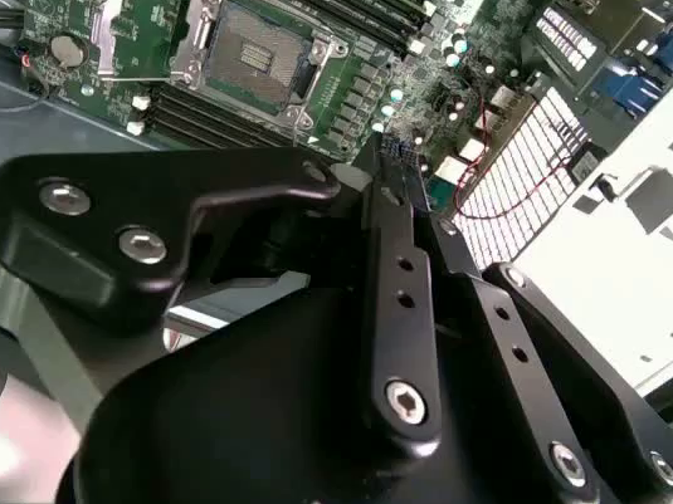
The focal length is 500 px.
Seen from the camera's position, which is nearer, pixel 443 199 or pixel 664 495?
pixel 664 495

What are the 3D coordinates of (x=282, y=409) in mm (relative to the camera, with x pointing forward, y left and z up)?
(69, 7, -22)

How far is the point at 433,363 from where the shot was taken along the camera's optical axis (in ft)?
0.258

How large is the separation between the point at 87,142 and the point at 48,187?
324 millimetres

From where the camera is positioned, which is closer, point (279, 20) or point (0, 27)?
point (279, 20)

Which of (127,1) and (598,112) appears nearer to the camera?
(598,112)

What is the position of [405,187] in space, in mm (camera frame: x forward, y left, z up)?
(142, -20, 18)

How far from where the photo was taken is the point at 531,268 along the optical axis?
0.225 m

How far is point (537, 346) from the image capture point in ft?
0.376

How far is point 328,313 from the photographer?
0.090m

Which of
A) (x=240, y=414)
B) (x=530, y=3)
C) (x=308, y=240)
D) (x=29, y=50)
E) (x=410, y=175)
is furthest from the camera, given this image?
(x=29, y=50)

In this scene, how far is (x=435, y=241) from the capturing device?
0.409 ft

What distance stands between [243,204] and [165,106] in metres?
0.283

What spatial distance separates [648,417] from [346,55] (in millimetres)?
277

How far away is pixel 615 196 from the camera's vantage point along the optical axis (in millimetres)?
197

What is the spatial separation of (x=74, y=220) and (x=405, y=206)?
7.7 centimetres

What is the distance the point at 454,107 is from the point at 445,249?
0.755 ft

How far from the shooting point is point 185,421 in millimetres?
61

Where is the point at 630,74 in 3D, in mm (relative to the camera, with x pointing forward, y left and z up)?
(204, -123, 74)

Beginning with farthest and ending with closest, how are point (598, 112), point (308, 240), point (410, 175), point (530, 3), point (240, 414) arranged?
point (530, 3)
point (598, 112)
point (410, 175)
point (308, 240)
point (240, 414)

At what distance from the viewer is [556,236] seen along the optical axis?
0.214m

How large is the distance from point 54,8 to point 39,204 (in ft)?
1.032

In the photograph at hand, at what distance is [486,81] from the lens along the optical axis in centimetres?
31.9
